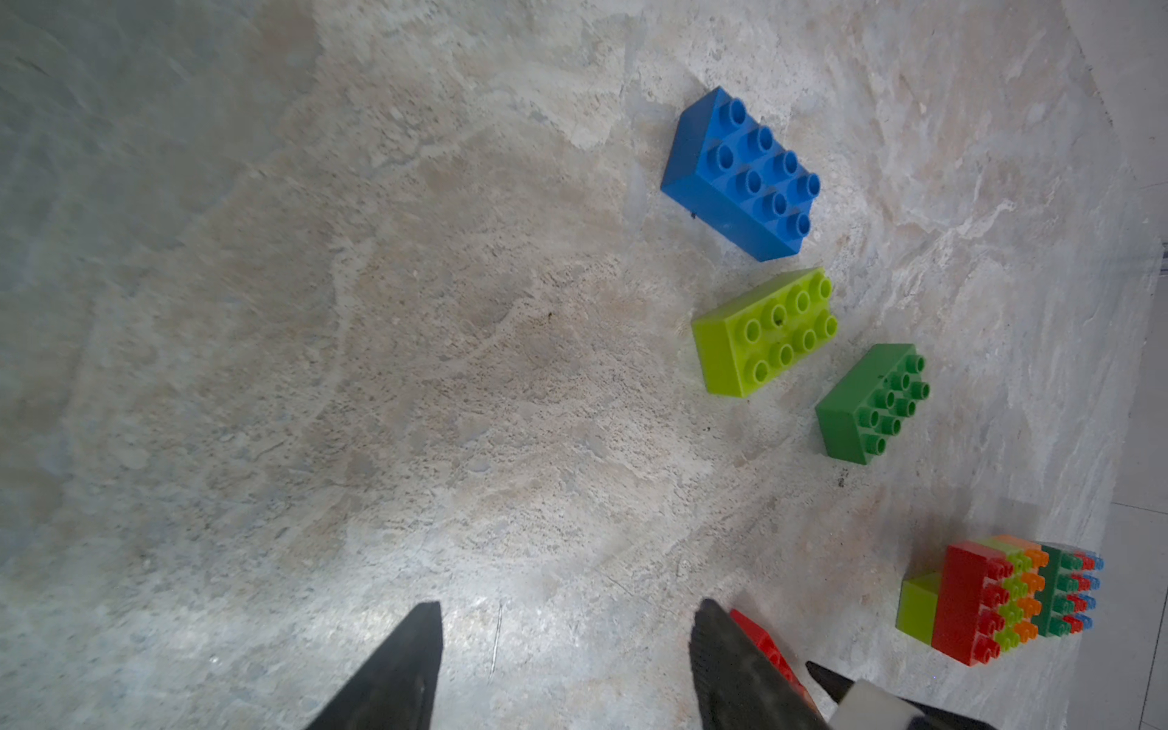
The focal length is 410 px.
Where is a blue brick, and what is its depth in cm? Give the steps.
Pixel: (740, 180)
Endpoints: (677, 128), (810, 225)
Span in pixels = √((810 − 677)² + (225 − 128)²) = 165 px
Physical span ≈ 6.5 cm
Depth = focal length × physical span ÷ span in pixels = 410 × 6.5 ÷ 165 = 16.2 cm
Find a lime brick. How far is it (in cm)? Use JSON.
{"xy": [768, 328], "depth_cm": 16.2}
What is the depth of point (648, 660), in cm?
17.2
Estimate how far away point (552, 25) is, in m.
0.133
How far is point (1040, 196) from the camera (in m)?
0.320
